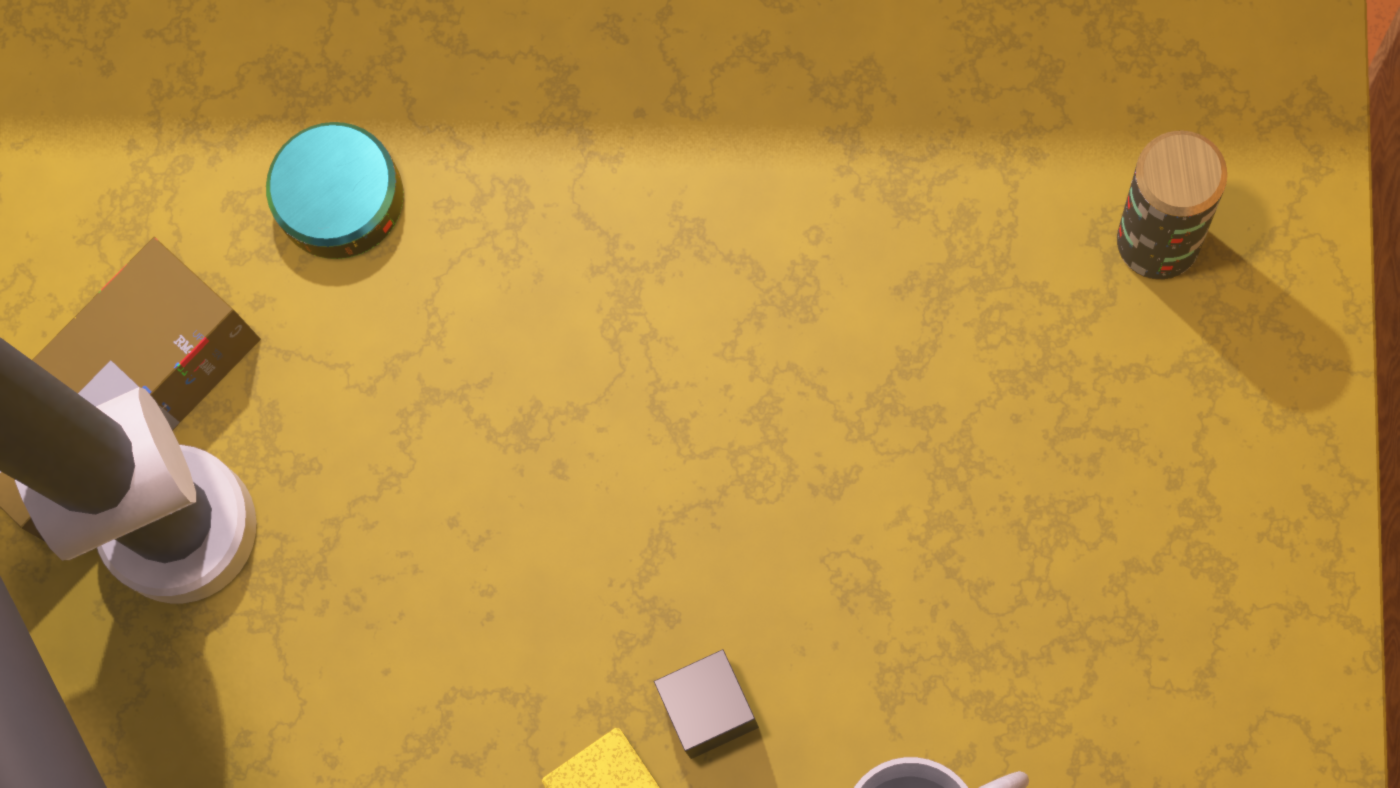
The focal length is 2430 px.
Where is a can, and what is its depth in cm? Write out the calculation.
Position in the image: (334, 190)
Endpoints: (297, 134), (372, 247)
Size in the image = √((372 − 297)² + (247 − 134)²) = 136 px
Real size ≈ 8.9 cm
Distance = focal length × real size ÷ size in the image = 2430 × 8.9 ÷ 136 = 159.0 cm
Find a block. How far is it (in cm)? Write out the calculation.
Position in the image: (706, 704)
Endpoints: (688, 665), (723, 743)
Size in the image = √((723 − 688)² + (743 − 665)²) = 85 px
Real size ≈ 5.1 cm
Distance = focal length × real size ÷ size in the image = 2430 × 5.1 ÷ 85 = 145.8 cm
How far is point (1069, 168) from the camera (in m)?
1.568
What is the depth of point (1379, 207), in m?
1.987
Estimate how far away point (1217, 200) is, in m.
1.420
